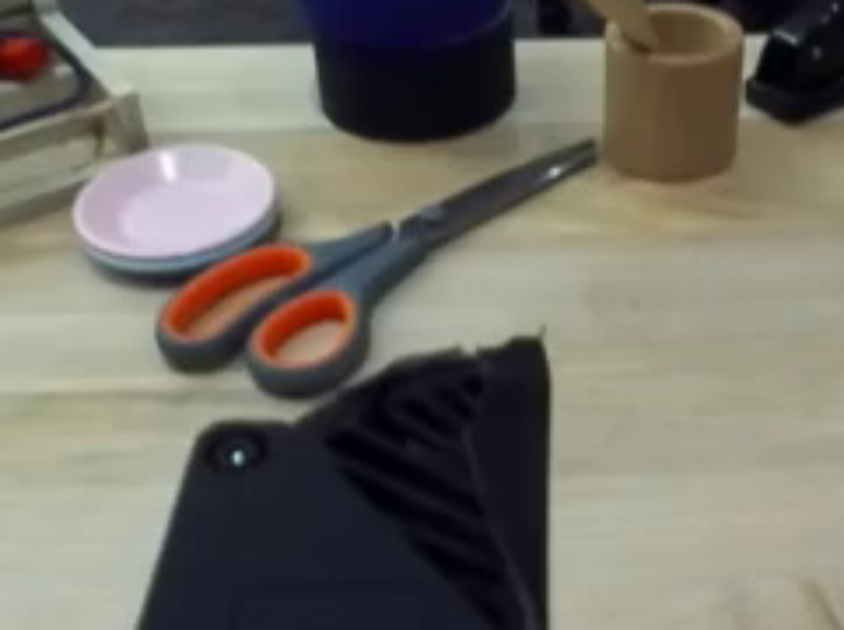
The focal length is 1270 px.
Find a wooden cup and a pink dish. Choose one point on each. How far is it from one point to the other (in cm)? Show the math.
Wooden cup: at (674, 85), depth ≈ 52.2 cm
Pink dish: at (176, 197), depth ≈ 53.0 cm
Difference in the image plane ≈ 21.1 cm
Depth difference = 53.0 - 52.2 = 0.8 cm
Total distance = √(difference in the image plane² + depth difference²) = √(21.1² + 0.8²) = 21.1 cm
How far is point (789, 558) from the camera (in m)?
0.379
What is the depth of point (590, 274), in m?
0.497
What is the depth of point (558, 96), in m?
0.613
